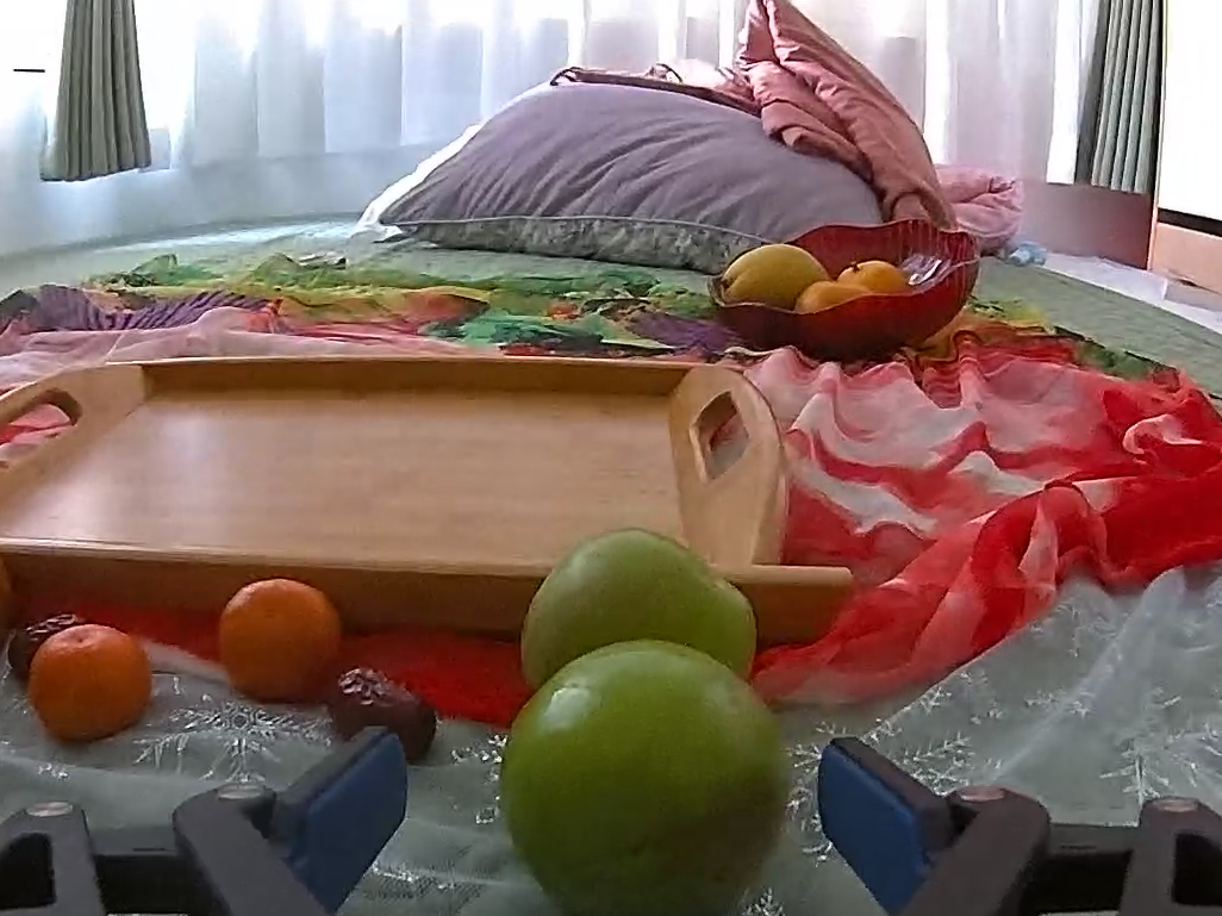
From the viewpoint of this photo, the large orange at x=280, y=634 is 227 mm away.
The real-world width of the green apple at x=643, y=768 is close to 53 mm.
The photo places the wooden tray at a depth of 345 mm.
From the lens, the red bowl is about 593 mm away.
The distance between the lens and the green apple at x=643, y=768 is 148 mm.
